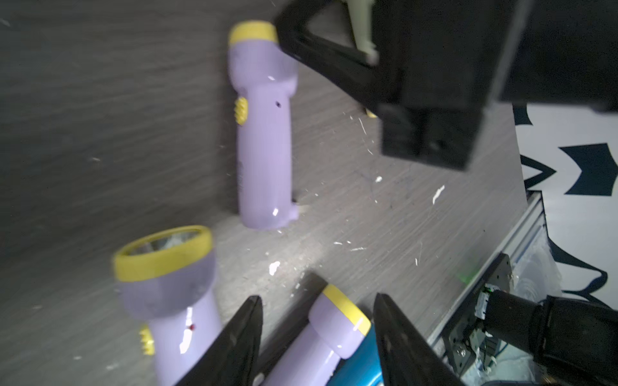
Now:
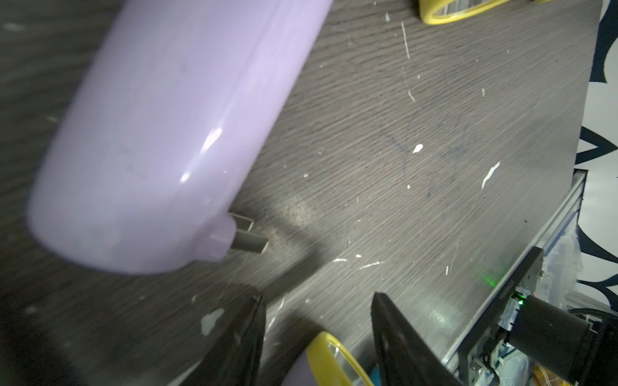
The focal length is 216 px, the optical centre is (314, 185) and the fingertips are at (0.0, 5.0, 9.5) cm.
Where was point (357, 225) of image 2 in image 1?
[346, 222]
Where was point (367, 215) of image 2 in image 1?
[351, 217]
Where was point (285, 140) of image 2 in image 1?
[305, 178]
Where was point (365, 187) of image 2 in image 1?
[349, 201]
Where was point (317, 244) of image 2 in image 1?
[324, 232]
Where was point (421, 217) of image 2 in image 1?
[388, 221]
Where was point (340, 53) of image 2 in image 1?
[329, 137]
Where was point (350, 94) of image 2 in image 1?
[335, 154]
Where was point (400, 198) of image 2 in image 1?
[371, 208]
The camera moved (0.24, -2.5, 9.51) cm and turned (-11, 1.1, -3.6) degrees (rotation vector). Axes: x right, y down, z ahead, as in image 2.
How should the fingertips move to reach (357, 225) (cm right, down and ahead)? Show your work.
Same point in image 1: (346, 222)
Lens distortion: small
Corrected for the turn = (346, 222) rotated by (11, -1.1, 3.6) degrees = (340, 182)
Shift in y = 182 − 225 = -43 px
Pixels from centre = 182 − 185 = -3 px
Depth = (focal length × move down − pixels from centre × move ahead) / shift = (216 × (-2.5) − (-3) × 9.51) / (-43) = (-540 − (-28.53)) / (-43) = -511.47 / (-43) = 11.9 cm
Right of the camera ≈ 2.3 cm
Down from the camera ≈ 2.0 cm
From the fingertips = (right, down, depth) − fingertips = (2.3, 2.0, 11.9) − (0.0, 5.0, 9.5) = (2.3, -3.0, 2.4) cm
Would the fingertips close on that exact spot? no
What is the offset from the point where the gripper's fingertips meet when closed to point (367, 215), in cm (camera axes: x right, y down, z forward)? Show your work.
Same point in image 1: (351, 217)
Lens distortion: small
Corrected for the turn = (351, 217) rotated by (11, -1.1, 3.6) degrees = (346, 177)
Shift in y = 177 − 215 = -38 px
Pixels from centre = 177 − 185 = -8 px
Depth = (focal length × move down − pixels from centre × move ahead) / shift = (216 × (-2.5) − (-8) × 9.51) / (-38) = (-540 − (-76.08)) / (-38) = -463.92 / (-38) = 12.2 cm
Right of the camera = (x − centre x) × depth / focal length = (367 − 314) × 12.2 / 216 = 3.0 cm
Down from the camera = (y − centre y) × depth / focal length = (215 − 185) × 12.2 / 216 = 1.7 cm
From the fingertips = (right, down, depth) − fingertips = (3.0, 1.7, 12.2) − (0.0, 5.0, 9.5) = (3.0, -3.3, 2.7) cm
Would the fingertips close on that exact spot? no
